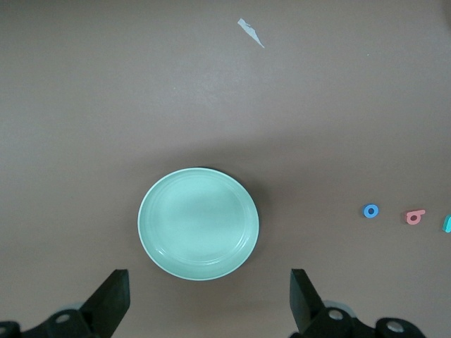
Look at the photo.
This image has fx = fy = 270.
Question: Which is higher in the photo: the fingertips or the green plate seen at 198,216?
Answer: the green plate seen at 198,216

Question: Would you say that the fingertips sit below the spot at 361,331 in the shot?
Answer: no

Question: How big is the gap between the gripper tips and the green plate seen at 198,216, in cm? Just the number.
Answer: 30.8

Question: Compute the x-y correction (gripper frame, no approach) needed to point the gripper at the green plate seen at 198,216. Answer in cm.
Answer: 4.0 left and 4.1 down

